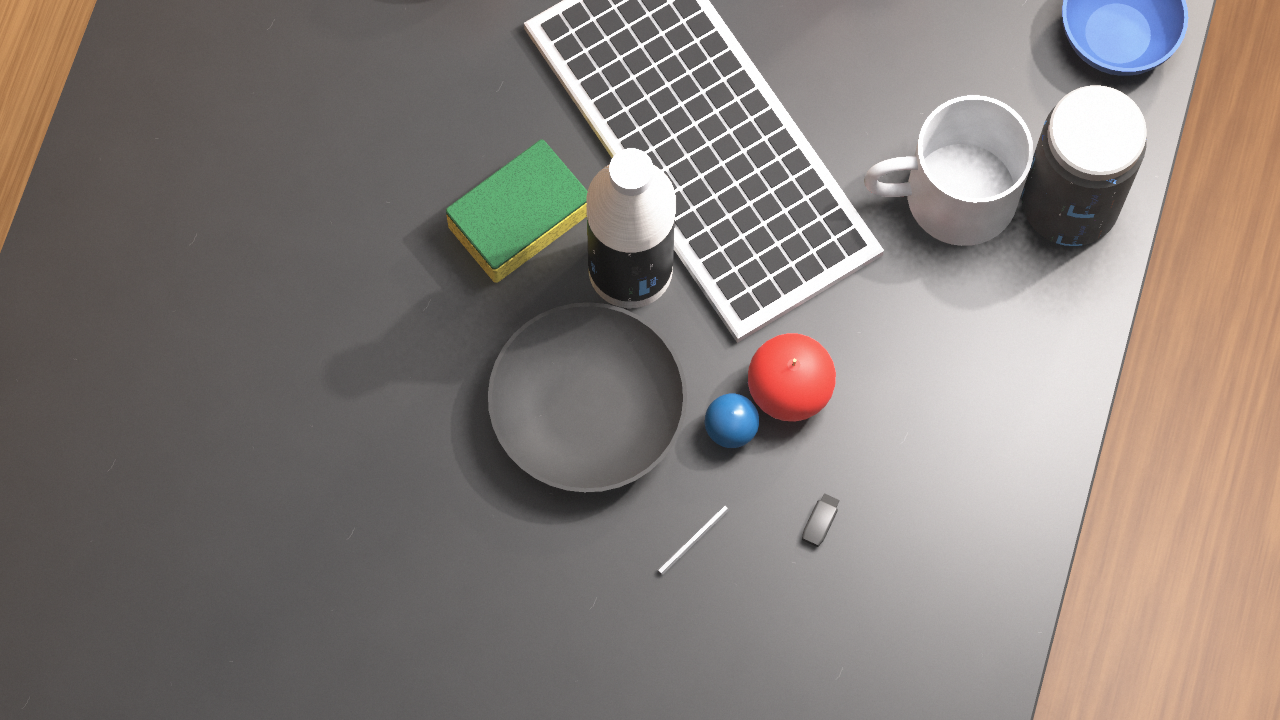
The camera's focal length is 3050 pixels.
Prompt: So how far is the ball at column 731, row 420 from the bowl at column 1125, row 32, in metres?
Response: 0.45

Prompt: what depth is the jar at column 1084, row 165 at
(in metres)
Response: 2.15

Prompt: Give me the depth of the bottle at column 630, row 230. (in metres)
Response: 2.13

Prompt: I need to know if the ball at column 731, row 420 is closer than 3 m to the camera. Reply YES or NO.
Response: YES

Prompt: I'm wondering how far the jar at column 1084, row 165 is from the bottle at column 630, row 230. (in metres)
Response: 0.32

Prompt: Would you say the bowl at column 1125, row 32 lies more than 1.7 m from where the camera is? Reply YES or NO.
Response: YES

